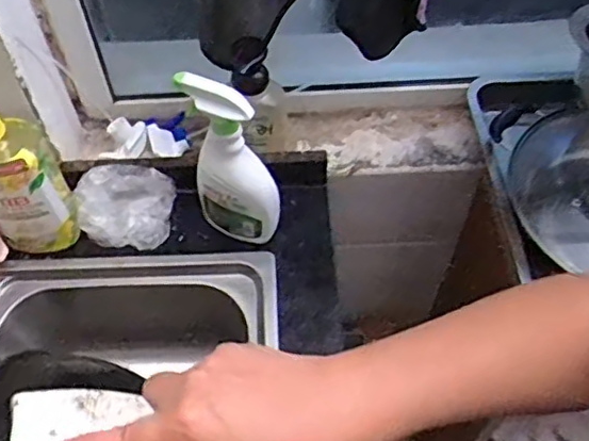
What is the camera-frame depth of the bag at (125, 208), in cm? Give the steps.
Edges: (74, 196), (176, 196)
Real span across the view ≈ 13.1 cm
Span in the image = 176 − 74 = 102 px
Focal length ≈ 660 px
Depth = focal length × real span / span in the image = 660 × 13.1 / 102 = 84.8 cm
